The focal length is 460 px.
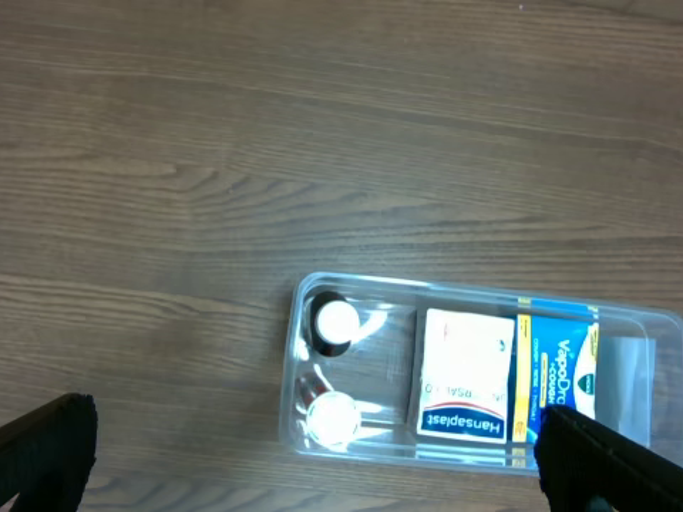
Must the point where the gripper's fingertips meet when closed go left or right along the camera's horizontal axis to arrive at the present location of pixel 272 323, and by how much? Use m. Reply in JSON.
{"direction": "left", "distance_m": 0.058}

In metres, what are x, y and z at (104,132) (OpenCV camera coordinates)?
(-0.226, -0.117, 0.426)

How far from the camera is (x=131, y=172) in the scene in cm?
42.5

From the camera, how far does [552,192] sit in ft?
1.634

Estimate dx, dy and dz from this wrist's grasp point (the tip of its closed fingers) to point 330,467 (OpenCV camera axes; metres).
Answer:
(-0.004, 0.157, 0.321)

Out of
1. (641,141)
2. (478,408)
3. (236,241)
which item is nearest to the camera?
(478,408)

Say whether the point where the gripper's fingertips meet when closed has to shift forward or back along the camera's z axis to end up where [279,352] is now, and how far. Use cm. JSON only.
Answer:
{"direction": "forward", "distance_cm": 32.9}

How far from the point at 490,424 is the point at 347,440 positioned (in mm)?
172

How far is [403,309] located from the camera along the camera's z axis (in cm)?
45.0

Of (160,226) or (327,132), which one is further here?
(327,132)

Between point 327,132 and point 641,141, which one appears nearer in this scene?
point 327,132

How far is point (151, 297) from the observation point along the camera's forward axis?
0.411 metres

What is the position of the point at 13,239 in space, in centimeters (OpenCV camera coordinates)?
(-29.6, -1.5, 39.7)

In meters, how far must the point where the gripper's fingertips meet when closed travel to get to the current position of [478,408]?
0.345

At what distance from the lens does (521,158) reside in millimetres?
498

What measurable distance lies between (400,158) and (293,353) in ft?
0.725

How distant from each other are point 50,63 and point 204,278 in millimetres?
258

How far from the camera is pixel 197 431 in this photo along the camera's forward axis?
400mm

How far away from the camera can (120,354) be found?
39.9 centimetres

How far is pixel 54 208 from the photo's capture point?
16.04 inches

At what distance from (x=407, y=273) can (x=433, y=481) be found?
194 mm

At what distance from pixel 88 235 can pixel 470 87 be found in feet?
1.353

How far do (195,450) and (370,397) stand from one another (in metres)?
0.163

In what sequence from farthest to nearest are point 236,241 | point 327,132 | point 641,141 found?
point 641,141
point 327,132
point 236,241

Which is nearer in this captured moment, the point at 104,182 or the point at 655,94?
the point at 104,182

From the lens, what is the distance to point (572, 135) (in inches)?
20.20

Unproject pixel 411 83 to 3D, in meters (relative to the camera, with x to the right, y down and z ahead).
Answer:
(0.073, -0.182, 0.490)
